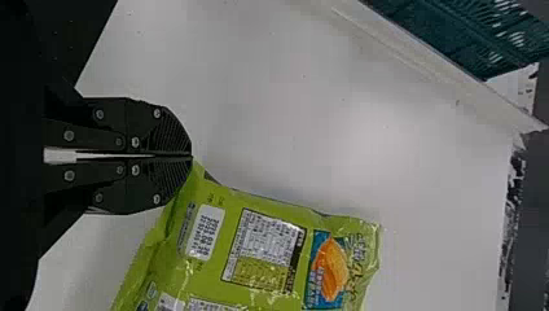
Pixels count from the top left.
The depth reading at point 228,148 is 29 centimetres.
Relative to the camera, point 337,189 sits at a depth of 33 centimetres.
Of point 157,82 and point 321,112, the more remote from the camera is point 321,112.
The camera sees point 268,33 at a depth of 32 centimetres.
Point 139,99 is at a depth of 26 centimetres.
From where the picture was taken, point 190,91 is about 28 centimetres away.
